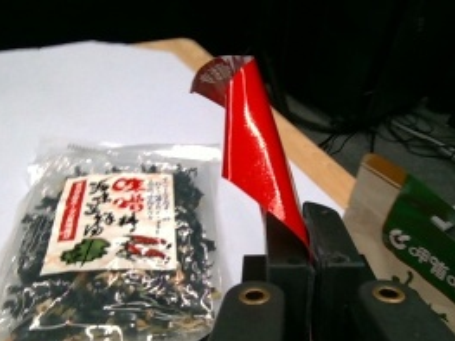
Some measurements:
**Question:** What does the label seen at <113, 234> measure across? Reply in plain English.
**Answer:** The breadth of the label seen at <113, 234> is about 9.8 cm.

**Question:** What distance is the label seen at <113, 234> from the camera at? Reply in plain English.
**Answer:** Looking through the camera, the label seen at <113, 234> is about 31.4 cm away.

